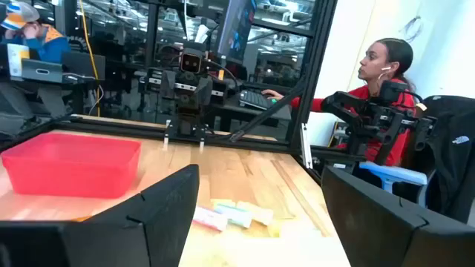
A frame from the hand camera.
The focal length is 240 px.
How far forward must the end effector still travel before its fingertips draw level with the pink bin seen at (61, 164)? -> 9.2 inches along the approach axis.
is the pink bin more right than the gripper fingers -> no
